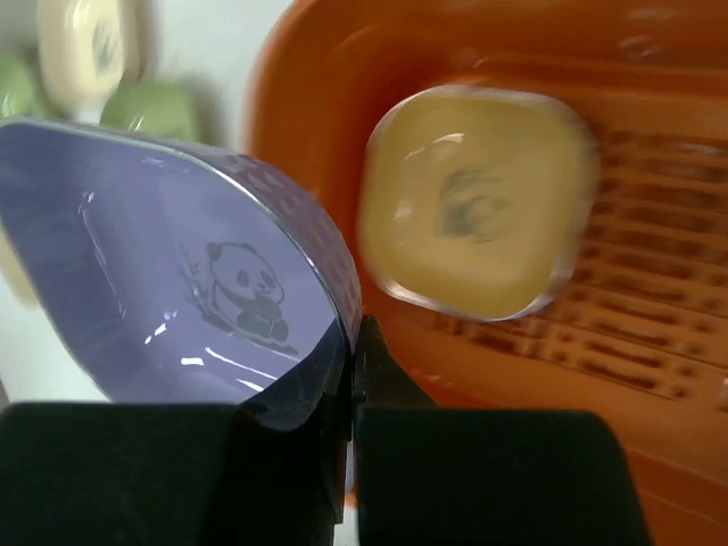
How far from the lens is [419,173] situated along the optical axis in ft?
1.057

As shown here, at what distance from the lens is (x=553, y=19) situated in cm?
22.3

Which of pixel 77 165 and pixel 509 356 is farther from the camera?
pixel 509 356

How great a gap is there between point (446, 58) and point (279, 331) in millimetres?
221

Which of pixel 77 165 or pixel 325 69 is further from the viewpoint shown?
pixel 325 69

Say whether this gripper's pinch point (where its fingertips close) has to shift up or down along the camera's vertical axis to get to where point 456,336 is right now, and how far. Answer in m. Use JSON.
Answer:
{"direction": "down", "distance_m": 0.034}

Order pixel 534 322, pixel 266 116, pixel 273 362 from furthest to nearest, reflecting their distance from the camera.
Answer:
1. pixel 534 322
2. pixel 266 116
3. pixel 273 362

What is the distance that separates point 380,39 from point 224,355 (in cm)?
19.9

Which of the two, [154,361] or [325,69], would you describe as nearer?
[154,361]

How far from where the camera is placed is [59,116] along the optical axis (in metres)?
0.547

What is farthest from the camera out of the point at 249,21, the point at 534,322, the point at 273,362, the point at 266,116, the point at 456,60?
the point at 249,21

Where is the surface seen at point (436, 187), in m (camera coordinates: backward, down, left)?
(-0.321, -0.059, -0.045)

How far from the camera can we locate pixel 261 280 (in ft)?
0.566

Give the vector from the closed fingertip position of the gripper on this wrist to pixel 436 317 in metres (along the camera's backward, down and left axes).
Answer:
(-0.215, 0.020, -0.056)

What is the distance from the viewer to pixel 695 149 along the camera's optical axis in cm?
28.2

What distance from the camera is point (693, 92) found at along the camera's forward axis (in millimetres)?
273

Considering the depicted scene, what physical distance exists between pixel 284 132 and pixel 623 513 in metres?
0.255

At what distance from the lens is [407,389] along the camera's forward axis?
86 millimetres

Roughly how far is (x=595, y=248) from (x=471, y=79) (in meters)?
0.151

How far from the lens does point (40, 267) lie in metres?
0.172

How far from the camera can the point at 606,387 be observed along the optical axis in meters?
0.320

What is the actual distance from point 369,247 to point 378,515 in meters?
0.299

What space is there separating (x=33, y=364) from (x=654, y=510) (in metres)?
0.776

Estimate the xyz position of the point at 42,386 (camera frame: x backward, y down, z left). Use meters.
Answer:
(-0.649, 0.171, 0.488)

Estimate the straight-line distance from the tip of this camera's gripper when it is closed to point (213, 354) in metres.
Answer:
0.087

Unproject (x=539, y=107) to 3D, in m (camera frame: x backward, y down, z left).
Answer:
(-0.260, -0.095, -0.097)

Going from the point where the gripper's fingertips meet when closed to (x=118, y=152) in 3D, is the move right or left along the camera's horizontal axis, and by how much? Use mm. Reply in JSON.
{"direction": "left", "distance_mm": 84}
